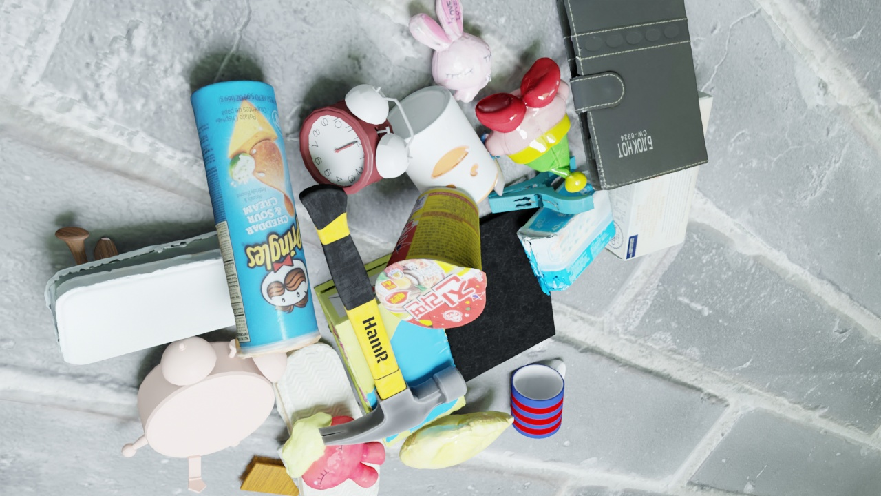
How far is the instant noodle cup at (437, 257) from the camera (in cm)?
60.7
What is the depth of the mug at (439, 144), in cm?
64.1
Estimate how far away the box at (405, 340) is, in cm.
75.2
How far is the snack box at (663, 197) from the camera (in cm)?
80.5
